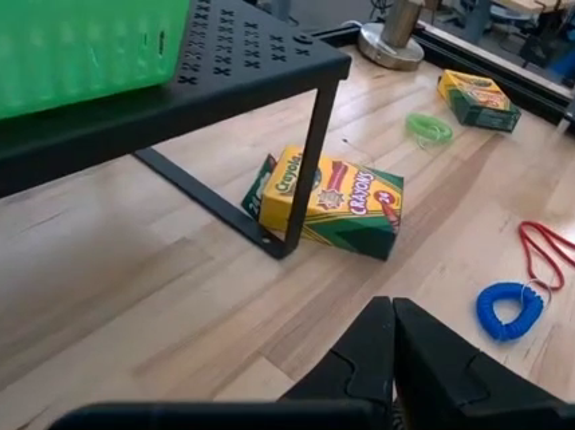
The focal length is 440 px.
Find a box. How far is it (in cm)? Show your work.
Position in the image: (481, 106)
Edges: (442, 94), (519, 110)
Span in the image = sqrt((519 - 442)**2 + (110 - 94)**2) = 79 px
Real span ~ 9.7 cm
Distance from the camera = focal length * real span / span in the image = 440 * 9.7 / 79 = 54.0 cm
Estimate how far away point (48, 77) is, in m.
0.109
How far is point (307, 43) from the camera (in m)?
0.205
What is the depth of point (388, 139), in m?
0.444
